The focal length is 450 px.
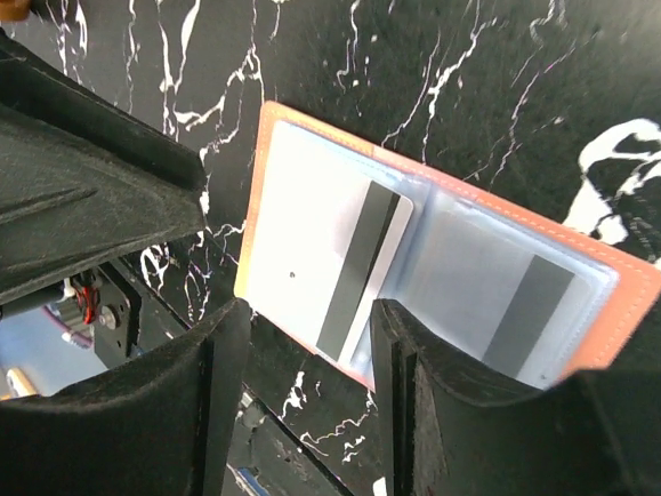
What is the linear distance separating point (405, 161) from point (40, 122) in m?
0.117

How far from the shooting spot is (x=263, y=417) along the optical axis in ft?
0.885

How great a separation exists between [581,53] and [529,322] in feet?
0.271

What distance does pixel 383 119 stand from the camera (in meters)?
0.166

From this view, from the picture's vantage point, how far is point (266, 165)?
8.04 inches

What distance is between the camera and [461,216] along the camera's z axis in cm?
15.4

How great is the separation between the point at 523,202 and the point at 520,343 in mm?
48

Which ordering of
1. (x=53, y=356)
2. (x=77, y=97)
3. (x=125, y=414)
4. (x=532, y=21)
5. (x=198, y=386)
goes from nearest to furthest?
(x=125, y=414) → (x=198, y=386) → (x=532, y=21) → (x=77, y=97) → (x=53, y=356)

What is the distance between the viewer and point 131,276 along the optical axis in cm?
32.5

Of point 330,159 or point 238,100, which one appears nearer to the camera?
point 330,159

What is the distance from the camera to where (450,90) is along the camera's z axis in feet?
0.487

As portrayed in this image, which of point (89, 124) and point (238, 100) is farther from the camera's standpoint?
point (238, 100)

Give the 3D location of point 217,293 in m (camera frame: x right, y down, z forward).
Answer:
(-0.066, 0.026, 0.262)

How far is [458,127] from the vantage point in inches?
5.90

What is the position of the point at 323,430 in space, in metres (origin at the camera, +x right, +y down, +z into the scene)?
(-0.004, 0.096, 0.235)

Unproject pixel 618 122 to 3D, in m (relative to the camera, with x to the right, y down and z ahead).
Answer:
(0.079, -0.034, 0.122)

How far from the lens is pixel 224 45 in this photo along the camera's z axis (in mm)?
205

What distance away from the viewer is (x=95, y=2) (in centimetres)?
25.8

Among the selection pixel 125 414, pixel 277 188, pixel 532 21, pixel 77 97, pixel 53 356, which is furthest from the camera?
pixel 53 356

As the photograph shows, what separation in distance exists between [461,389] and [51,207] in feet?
0.430

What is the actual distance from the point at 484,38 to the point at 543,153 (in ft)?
0.131

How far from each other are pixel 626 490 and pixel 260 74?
0.197m

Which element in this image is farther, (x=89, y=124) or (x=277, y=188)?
(x=277, y=188)
